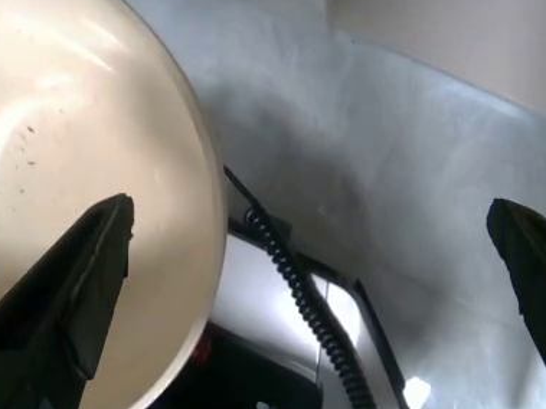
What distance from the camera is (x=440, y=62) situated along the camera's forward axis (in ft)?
1.68

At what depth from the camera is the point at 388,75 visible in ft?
2.09

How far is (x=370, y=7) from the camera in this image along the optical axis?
0.52 m

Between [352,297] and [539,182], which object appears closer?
[352,297]

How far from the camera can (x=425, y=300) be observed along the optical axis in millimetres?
655

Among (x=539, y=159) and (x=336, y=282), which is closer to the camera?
(x=336, y=282)

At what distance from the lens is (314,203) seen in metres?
0.67

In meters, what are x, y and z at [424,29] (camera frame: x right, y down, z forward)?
(0.163, -0.187, 0.509)

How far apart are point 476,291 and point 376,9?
15.42 inches

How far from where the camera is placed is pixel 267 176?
0.68 m

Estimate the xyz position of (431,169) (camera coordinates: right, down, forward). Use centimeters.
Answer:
(21.6, -4.8, 63.9)

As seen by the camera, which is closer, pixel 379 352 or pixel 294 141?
pixel 379 352

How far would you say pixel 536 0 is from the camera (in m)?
0.48

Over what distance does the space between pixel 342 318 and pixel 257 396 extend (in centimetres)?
14.1

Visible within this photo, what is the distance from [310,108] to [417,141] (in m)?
0.15

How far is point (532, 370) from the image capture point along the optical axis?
636 mm

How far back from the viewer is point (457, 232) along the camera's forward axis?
25.18 inches

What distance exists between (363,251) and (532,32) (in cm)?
33.2

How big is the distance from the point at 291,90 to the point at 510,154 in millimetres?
305

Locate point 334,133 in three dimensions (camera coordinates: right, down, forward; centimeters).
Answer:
(8.7, -9.8, 65.6)

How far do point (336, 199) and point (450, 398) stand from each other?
1.083 feet
